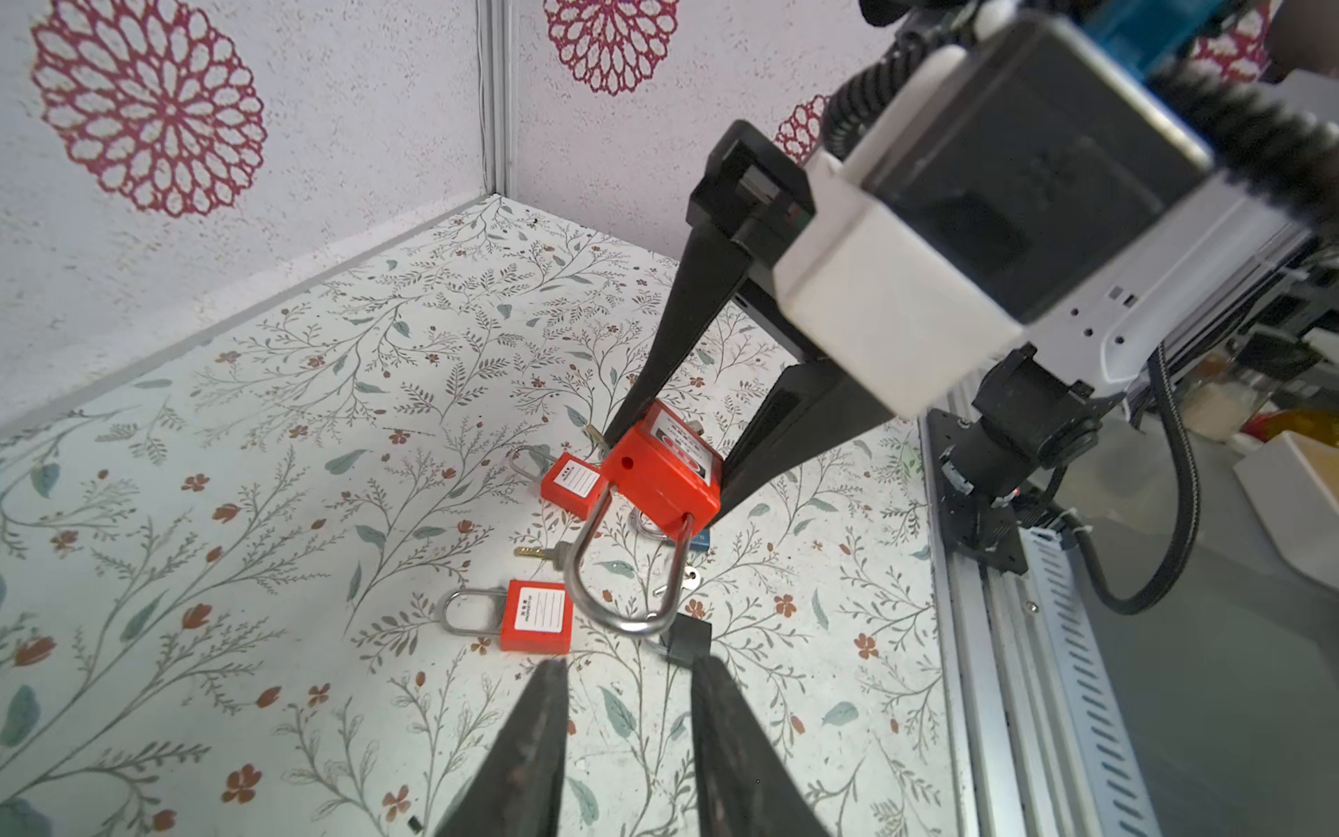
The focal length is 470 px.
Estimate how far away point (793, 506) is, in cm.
43.6
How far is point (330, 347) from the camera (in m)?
0.482
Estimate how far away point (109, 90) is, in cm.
37.9
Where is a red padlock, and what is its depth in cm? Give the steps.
Location: (662, 466)
Endpoints: (626, 433), (715, 516)
Size in the image = √((715 − 626)² + (516 − 433)²) = 122 px
Actual size ≈ 3.9 cm
Distance = focal length × actual size ÷ size in the image = 470 × 3.9 ÷ 122 = 15.0 cm
